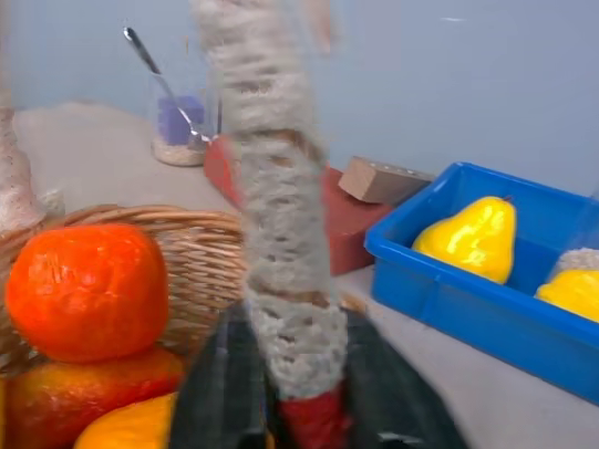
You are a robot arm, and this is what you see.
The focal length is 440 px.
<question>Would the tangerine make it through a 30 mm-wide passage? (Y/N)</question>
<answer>N</answer>
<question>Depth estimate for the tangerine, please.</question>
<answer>The range from the camera to the tangerine is 169 mm.</answer>
